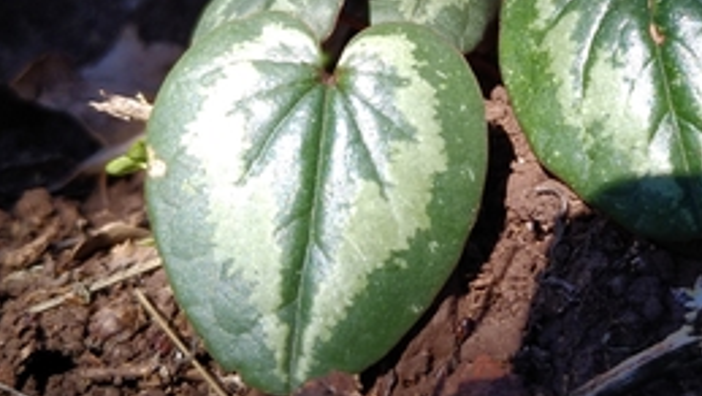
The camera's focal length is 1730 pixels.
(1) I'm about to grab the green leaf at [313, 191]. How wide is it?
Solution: 3.7 centimetres.
